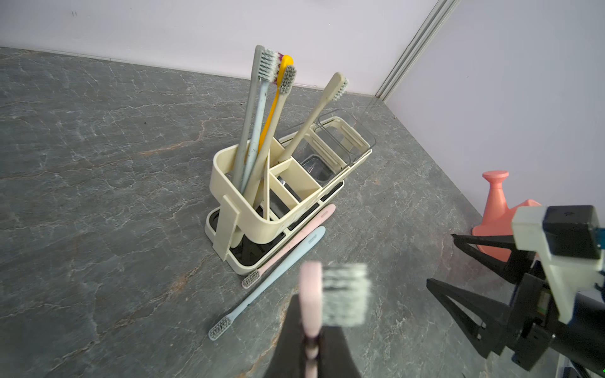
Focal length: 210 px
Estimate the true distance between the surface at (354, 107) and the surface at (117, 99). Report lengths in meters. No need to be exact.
0.53 meters

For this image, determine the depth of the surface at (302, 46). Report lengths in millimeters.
518 millimeters

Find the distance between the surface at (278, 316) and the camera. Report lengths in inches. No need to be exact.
9 inches

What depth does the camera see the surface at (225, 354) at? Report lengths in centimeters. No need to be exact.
20 centimeters

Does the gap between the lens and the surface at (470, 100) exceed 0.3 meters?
Yes

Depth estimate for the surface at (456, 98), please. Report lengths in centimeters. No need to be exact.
62 centimeters

